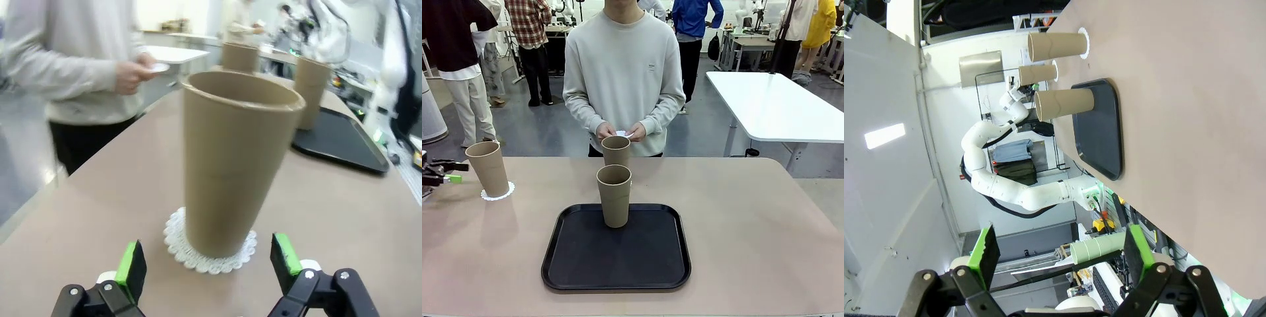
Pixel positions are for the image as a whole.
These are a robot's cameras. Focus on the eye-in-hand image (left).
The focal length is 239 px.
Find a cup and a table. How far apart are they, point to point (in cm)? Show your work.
Cup: pixel (234, 171), depth ≈ 15.3 cm
Table: pixel (99, 198), depth ≈ 25.9 cm
Offset in the image plane ≈ 14.6 cm
Depth offset = 25.9 - 15.3 = 10.6 cm
Distance = √(offset in the image plane² + depth offset²) = √(14.6² + 10.6²) = 18.0 cm
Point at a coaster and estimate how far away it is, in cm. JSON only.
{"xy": [176, 239], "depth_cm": 22.7}
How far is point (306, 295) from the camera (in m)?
0.080
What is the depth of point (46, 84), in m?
0.421
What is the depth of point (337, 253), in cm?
23.2
